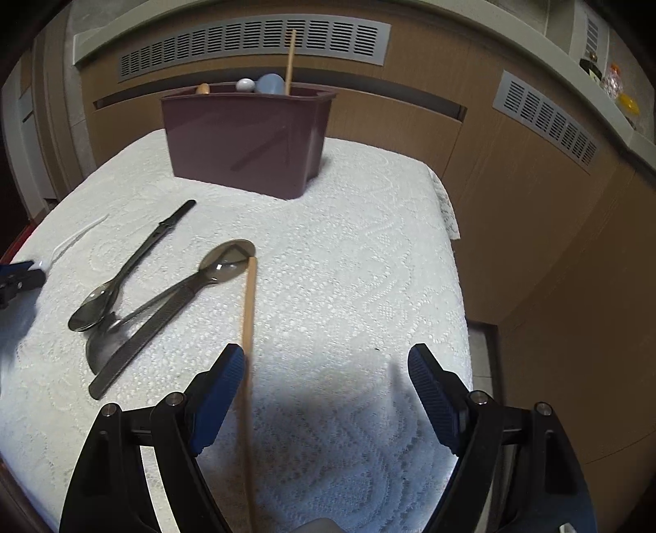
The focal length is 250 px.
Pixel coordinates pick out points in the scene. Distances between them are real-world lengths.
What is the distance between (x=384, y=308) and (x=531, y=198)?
0.467 m

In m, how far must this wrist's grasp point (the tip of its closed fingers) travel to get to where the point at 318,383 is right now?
0.023

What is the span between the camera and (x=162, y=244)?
183 millimetres

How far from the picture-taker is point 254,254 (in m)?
0.188

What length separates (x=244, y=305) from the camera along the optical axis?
15.9 cm

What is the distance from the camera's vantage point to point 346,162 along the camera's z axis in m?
0.319

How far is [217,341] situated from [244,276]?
5.3 cm

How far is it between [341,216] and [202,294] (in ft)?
0.469

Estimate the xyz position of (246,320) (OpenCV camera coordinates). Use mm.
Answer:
(-50, 27, 152)

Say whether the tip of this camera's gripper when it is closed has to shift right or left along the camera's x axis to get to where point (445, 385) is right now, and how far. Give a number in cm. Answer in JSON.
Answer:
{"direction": "right", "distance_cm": 4.3}

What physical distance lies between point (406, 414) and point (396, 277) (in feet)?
0.345

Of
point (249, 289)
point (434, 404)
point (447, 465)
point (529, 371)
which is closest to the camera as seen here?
point (434, 404)

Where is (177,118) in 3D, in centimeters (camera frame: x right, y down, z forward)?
(-15.9, -17.0, 19.4)

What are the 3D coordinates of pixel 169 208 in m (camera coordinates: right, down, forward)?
(-0.160, -0.071, 0.215)

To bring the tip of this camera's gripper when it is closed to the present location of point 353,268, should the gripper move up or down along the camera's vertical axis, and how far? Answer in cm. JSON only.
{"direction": "up", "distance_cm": 4.4}

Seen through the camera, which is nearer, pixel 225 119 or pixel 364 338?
pixel 364 338

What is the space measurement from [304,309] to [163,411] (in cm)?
11.2

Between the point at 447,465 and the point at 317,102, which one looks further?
the point at 317,102

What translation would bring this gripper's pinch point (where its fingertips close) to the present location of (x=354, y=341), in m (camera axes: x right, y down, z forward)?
(0.017, 0.003, 0.025)

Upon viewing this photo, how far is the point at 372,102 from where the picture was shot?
0.334 meters

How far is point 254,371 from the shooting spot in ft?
0.434

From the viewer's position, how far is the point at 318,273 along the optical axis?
186mm

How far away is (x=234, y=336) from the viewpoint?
0.144m

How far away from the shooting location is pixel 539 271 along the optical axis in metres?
0.494

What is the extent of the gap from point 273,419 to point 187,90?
1.147ft

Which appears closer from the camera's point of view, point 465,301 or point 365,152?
point 365,152

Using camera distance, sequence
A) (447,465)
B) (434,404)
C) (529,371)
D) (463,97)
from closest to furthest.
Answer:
(434,404)
(447,465)
(463,97)
(529,371)
